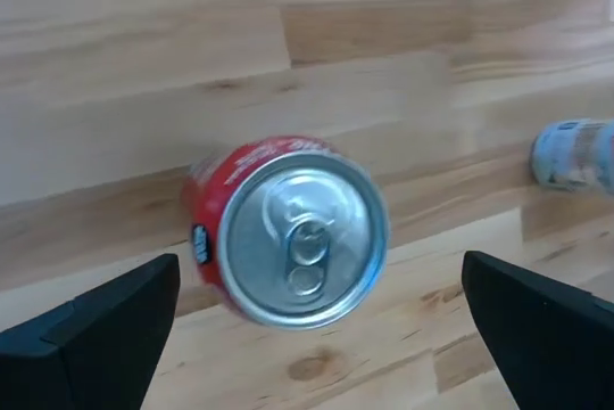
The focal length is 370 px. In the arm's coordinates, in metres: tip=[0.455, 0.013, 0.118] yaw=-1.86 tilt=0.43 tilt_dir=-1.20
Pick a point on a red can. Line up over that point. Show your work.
Red can: at (284, 232)
Where the gripper would land: (315, 269)
Offset right in the picture ≈ -0.010 m
Offset up in the picture ≈ 0.012 m
Picture right, in the arm's axes = (cos(yaw), sin(yaw)) = (cos(-1.86), sin(-1.86)) = (-0.285, -0.958)
Picture up, in the arm's axes = (-sin(yaw), cos(yaw)) = (0.958, -0.285)
Move = offset right × picture right + offset up × picture up = -0.010 × (-0.285, -0.958) + 0.012 × (0.958, -0.285) = (0.014, 0.006) m
Target = tip + move = (0.455, 0.013) + (0.014, 0.006) = (0.469, 0.019) m
Length of the move = √(0.014² + 0.006²) = 0.015 m
Lined up to begin with (within 0.02 m)? 0.015 < 0.02, so yes
